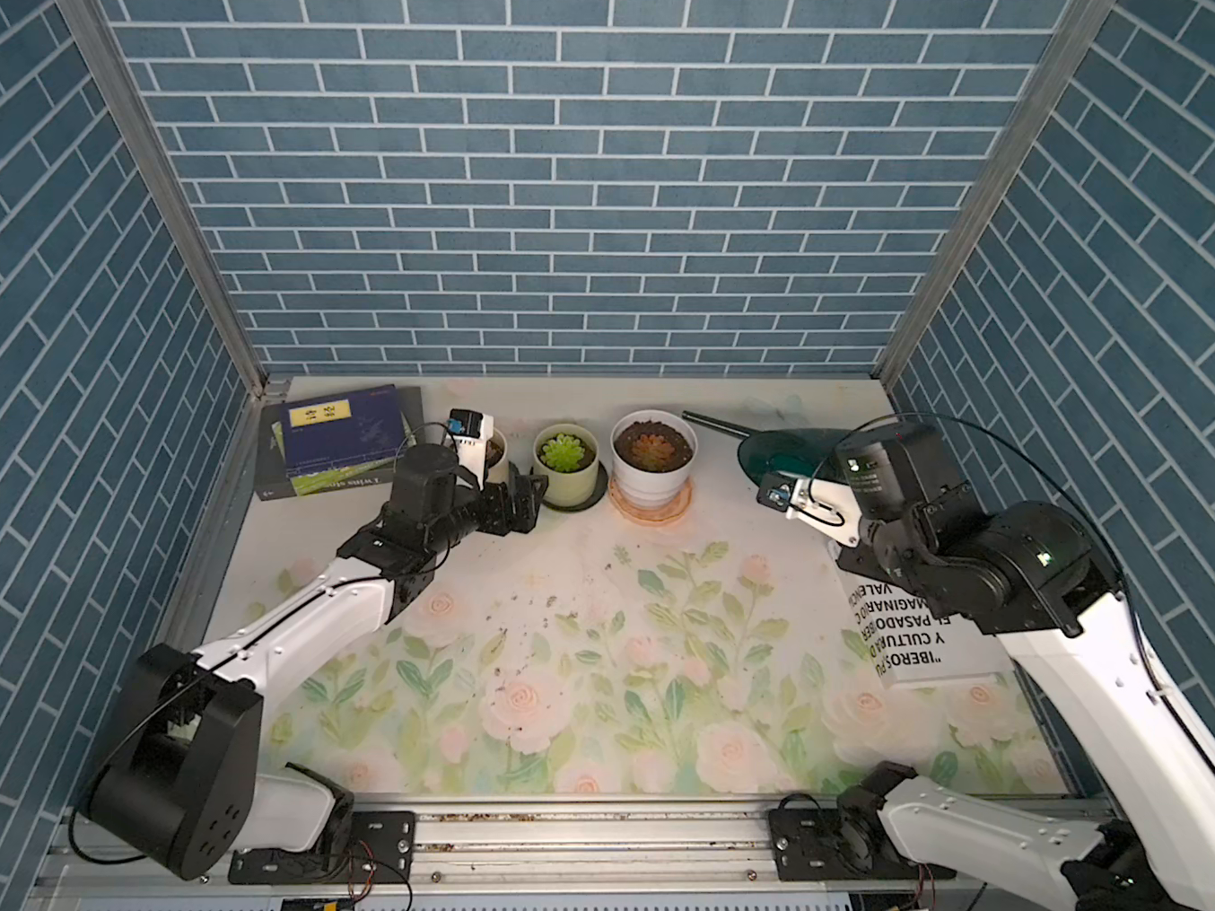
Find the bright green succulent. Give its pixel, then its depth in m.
(563, 451), 1.007 m
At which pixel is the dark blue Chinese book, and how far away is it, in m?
(325, 433), 1.050 m
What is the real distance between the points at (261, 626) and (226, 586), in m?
0.535
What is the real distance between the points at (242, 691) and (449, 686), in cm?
46.6
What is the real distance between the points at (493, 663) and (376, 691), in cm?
15.6
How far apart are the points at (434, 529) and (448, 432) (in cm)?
11.1
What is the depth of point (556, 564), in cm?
99.8
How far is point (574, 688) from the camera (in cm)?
87.3
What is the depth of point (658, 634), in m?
0.927
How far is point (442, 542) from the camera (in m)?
0.703
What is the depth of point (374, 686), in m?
0.873
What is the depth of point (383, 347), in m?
1.222
